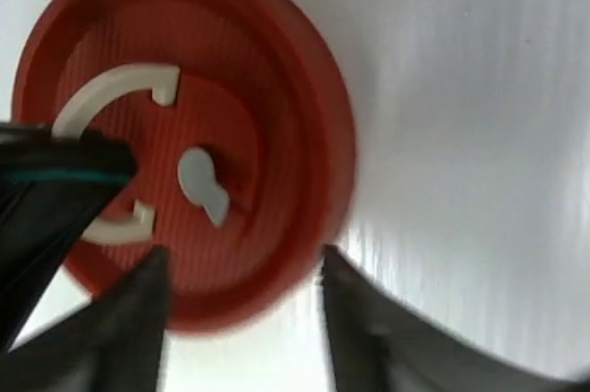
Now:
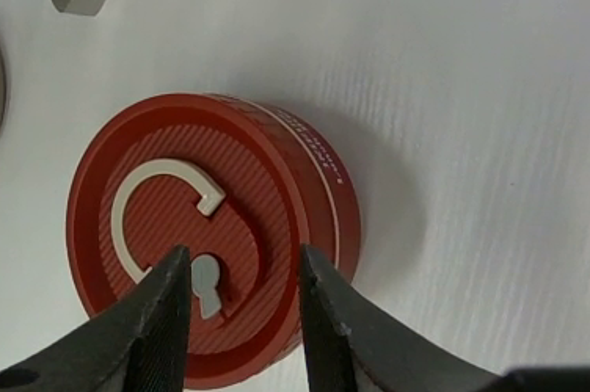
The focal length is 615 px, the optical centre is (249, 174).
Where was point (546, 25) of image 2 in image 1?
out of view
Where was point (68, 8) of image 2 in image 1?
out of view
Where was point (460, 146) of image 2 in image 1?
out of view
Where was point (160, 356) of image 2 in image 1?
on the gripper
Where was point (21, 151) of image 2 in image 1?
out of view
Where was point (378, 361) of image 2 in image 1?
on the gripper
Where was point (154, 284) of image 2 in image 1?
on the gripper
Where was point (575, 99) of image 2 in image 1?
out of view
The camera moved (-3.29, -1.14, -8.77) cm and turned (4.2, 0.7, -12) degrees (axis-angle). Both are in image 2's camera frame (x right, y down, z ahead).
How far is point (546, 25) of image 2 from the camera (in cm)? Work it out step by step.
Match in image 1: out of view, so can't triangulate
Estimated depth ≈ 22.9 cm
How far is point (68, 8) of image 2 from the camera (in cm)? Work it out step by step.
Match in image 1: out of view, so can't triangulate
Estimated depth ≈ 31.4 cm
